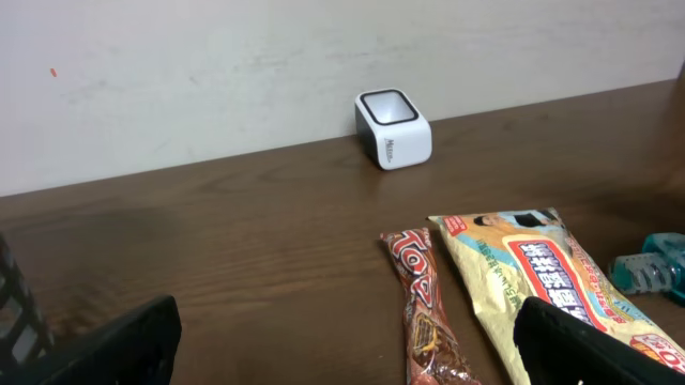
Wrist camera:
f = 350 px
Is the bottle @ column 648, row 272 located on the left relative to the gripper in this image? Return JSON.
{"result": false}
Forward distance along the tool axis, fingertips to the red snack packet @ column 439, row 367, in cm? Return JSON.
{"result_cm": 8.7}
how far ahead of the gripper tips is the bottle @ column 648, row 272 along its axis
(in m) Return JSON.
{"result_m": 0.158}
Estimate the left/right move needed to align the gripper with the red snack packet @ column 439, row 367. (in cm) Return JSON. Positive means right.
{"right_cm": 6.4}
